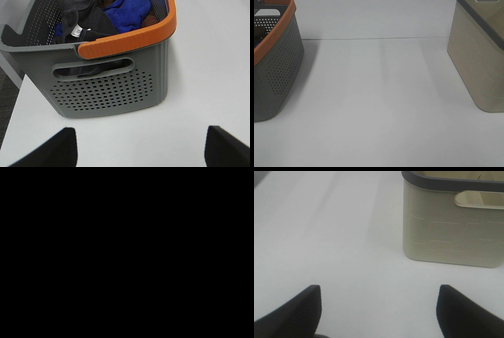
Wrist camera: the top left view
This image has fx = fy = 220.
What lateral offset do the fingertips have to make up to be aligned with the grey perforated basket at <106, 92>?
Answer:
5.5 cm to the left
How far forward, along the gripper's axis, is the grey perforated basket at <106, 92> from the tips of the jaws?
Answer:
24.4 cm
